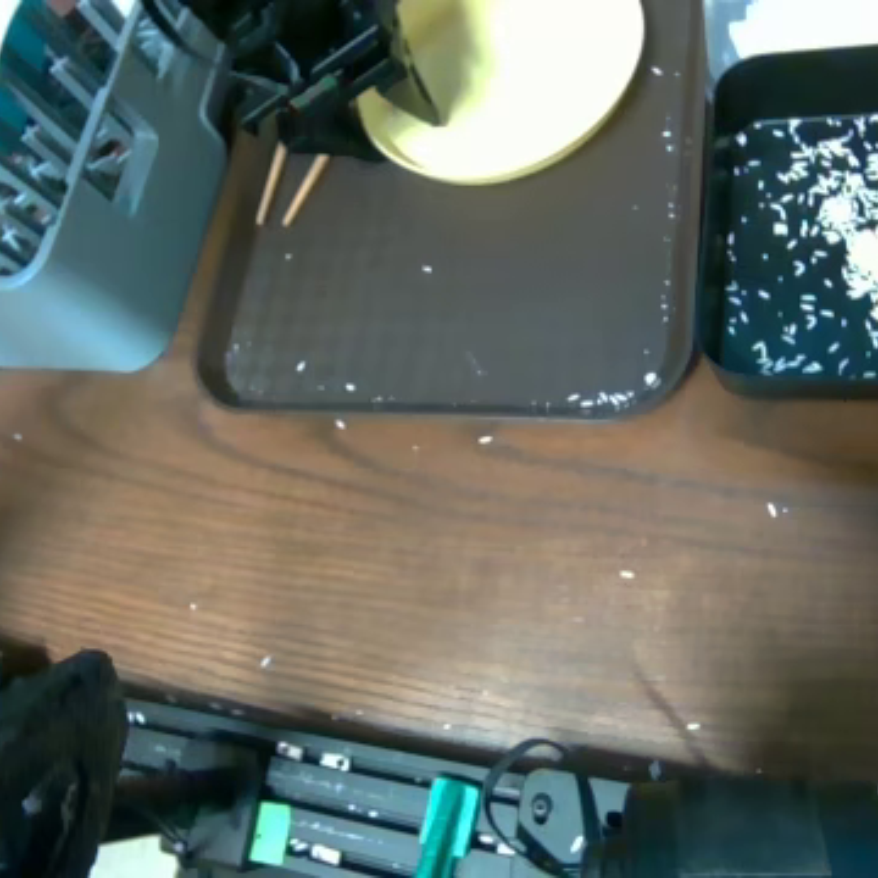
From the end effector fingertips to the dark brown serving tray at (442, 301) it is 38.3 centimetres.
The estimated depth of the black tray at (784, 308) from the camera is 39.8 centimetres.
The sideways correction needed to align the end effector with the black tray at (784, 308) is 13.9 centimetres right.
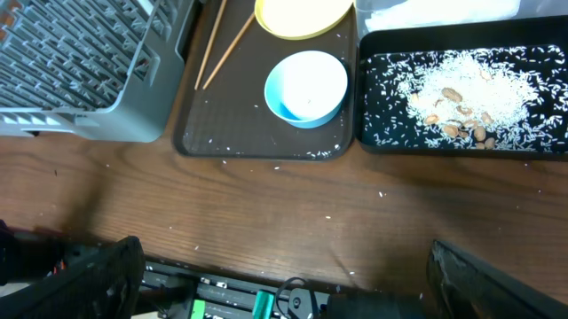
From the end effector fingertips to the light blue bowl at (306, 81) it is 39.0 centimetres.
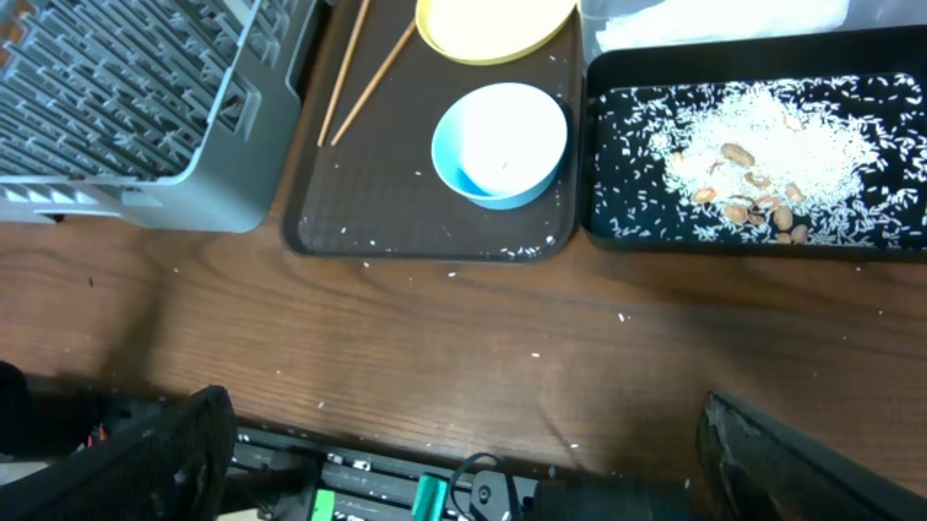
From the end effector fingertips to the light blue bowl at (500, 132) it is 39.0 centimetres.
